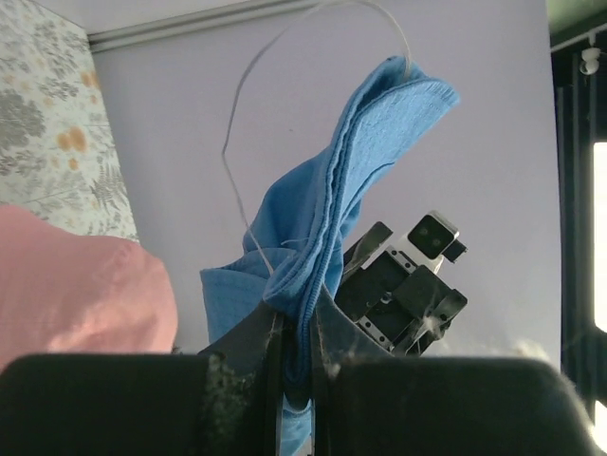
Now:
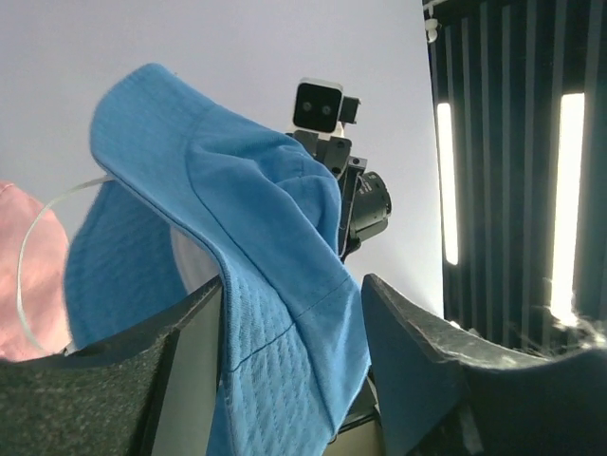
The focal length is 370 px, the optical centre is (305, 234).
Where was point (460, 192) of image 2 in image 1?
out of view
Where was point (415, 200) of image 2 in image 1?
[526, 264]
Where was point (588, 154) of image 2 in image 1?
out of view
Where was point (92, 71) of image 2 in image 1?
[226, 131]
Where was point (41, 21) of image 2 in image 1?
[195, 95]
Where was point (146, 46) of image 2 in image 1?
[269, 110]
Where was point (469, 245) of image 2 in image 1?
out of view
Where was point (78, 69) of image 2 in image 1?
[216, 130]
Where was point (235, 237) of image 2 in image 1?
hidden
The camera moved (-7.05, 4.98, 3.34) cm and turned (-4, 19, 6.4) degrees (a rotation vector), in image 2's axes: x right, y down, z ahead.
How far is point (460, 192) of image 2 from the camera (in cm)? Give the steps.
Match in image 1: out of view, so can't triangulate
Estimated depth ≈ 265.4 cm
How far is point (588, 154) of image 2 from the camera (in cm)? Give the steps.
Match in image 1: out of view, so can't triangulate
Estimated depth ≈ 163.5 cm
